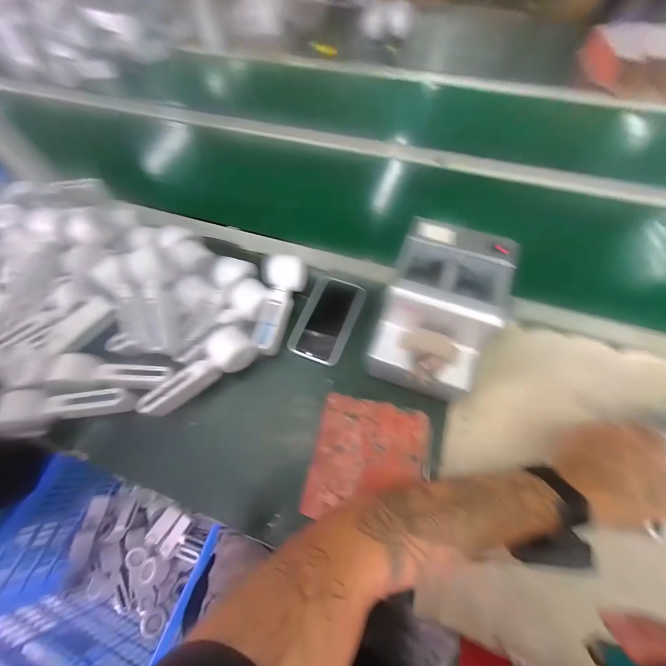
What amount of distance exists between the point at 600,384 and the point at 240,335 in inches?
20.32

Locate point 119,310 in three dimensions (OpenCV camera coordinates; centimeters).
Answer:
(-29.5, -3.1, 40.9)

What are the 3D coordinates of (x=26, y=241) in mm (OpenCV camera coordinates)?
(-571, -171, 551)

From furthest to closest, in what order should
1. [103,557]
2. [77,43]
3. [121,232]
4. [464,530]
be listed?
[77,43] → [103,557] → [121,232] → [464,530]

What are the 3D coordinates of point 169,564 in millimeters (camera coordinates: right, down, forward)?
(-435, 615, 784)

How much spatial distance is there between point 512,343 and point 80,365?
64.7 centimetres

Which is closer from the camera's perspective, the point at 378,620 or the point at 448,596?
the point at 448,596

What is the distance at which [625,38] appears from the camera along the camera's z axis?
800 mm

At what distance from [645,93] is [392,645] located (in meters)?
1.350

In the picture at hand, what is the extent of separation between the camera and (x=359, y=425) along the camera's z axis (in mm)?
375

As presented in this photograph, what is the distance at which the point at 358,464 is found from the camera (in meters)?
0.354

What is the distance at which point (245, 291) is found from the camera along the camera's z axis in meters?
0.467

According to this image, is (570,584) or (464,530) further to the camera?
(570,584)

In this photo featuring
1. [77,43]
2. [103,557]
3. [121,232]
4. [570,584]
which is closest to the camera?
[570,584]

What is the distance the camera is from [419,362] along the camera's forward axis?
36.3 cm

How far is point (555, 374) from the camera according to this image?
17.39 inches

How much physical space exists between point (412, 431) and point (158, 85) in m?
1.235

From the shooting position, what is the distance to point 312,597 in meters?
0.189

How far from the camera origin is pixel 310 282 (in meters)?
0.522

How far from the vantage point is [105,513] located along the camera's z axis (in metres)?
0.830

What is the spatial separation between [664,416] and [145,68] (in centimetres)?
141.0

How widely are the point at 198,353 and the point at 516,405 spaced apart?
473 millimetres
